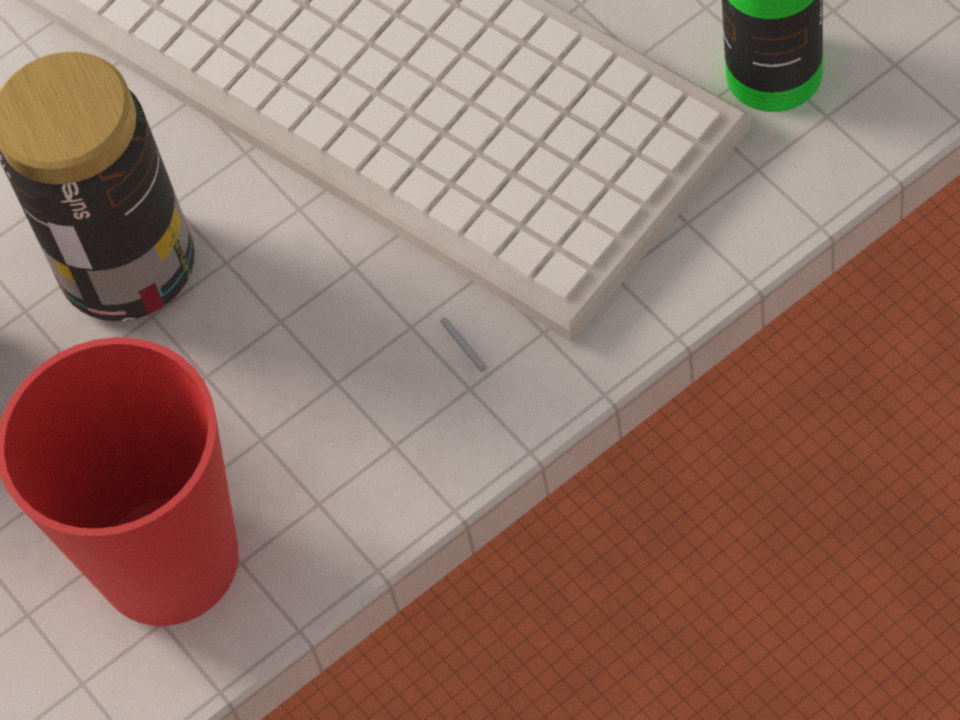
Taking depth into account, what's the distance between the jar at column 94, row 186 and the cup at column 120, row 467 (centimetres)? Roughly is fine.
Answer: 11 cm
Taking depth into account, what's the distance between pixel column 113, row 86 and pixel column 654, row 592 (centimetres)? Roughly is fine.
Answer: 99 cm
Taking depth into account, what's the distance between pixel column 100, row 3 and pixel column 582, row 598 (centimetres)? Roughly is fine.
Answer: 86 cm
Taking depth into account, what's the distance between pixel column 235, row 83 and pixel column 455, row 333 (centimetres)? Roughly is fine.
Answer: 16 cm
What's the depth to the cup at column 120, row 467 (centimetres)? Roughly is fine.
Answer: 110 cm
